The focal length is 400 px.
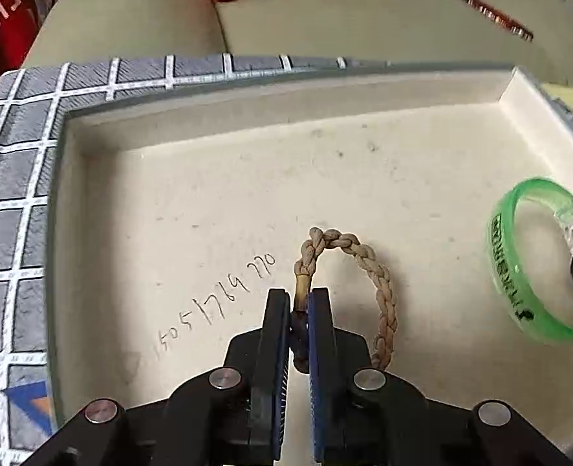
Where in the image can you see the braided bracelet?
(365, 261)

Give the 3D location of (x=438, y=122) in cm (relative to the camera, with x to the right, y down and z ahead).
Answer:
(9.7, -6.9, 23.3)

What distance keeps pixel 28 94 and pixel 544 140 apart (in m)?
0.356

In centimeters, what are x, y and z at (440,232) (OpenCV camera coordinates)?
(7.6, 0.1, 18.7)

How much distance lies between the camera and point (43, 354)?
0.142 meters

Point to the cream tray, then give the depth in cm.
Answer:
(88, 169), 18.6 cm

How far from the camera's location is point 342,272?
17.0 cm

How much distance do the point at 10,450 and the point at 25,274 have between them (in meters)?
0.083

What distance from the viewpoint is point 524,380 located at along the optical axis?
0.147 m

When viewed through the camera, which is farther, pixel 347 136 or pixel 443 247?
pixel 347 136

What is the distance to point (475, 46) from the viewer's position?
463mm

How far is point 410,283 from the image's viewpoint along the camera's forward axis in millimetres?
171

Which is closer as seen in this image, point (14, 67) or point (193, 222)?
point (193, 222)

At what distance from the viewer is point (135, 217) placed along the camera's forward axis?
17.7 centimetres

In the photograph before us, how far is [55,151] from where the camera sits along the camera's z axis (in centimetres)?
15.4

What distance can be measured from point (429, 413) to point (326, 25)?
1.675 ft

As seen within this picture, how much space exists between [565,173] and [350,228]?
0.524ft

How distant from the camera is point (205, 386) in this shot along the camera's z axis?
0.268 ft

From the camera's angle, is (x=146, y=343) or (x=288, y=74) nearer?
(x=146, y=343)
